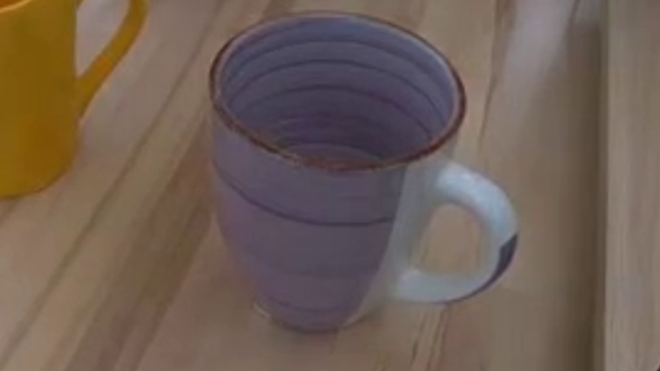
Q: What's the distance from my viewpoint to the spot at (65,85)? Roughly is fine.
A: about 0.35 m
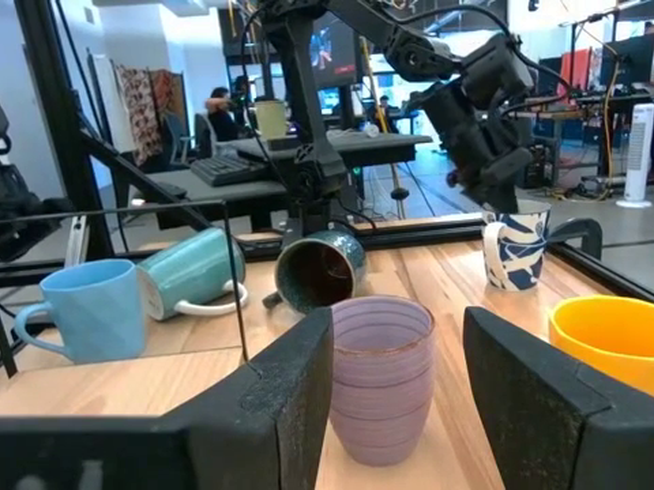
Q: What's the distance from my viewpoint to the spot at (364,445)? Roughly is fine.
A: about 0.30 m
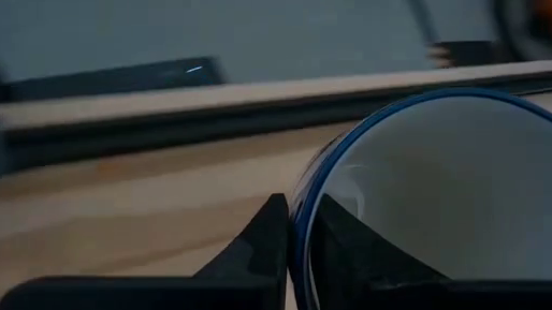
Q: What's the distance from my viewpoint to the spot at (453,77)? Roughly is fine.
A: about 0.33 m
